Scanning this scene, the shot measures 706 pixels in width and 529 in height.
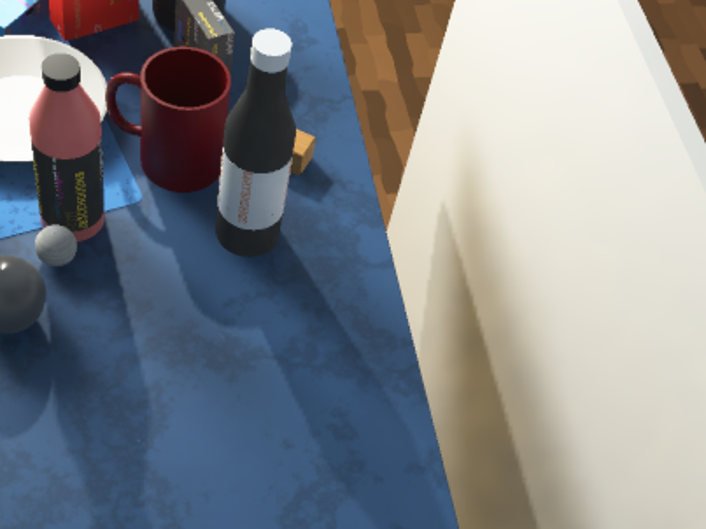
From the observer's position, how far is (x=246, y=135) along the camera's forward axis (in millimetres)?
890

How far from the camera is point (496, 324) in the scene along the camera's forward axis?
134.9cm

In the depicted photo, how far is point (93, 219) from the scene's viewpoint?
0.97m

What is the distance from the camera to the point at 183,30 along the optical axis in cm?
110.2

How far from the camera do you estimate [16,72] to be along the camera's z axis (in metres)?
1.09

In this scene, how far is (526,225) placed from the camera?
4.093ft

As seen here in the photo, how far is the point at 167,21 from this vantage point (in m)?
1.16
